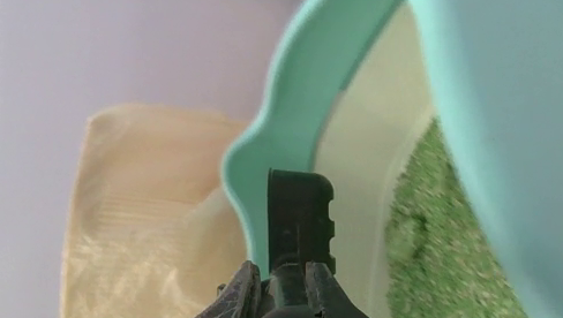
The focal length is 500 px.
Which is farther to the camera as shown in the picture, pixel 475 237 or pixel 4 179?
pixel 4 179

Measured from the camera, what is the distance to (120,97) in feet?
2.678

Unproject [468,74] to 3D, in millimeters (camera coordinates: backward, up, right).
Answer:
(-171, 29, 65)

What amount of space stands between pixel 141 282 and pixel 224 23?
566mm

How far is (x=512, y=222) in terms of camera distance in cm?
14.4

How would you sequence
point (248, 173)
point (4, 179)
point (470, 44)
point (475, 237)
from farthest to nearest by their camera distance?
1. point (4, 179)
2. point (248, 173)
3. point (475, 237)
4. point (470, 44)

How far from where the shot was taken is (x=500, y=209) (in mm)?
148

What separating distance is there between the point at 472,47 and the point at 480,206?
60 millimetres

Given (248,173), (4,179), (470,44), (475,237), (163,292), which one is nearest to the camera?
(470,44)

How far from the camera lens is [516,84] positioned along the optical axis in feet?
0.552

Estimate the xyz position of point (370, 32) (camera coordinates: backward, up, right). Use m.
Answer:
(-0.373, 0.092, 0.066)

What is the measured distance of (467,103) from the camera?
166 mm

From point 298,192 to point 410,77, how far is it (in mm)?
252

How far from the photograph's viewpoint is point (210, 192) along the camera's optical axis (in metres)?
0.443

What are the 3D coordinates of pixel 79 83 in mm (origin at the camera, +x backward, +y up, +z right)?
(-798, 115, -313)

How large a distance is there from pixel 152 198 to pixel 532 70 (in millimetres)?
330

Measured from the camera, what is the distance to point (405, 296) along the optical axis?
1.403ft

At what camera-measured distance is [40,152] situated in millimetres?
786

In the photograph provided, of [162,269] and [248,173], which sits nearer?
[162,269]

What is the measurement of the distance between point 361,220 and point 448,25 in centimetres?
31.5

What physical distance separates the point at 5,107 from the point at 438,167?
65.5cm

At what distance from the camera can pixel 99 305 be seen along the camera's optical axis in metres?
0.396

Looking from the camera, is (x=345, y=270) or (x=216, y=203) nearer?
(x=216, y=203)
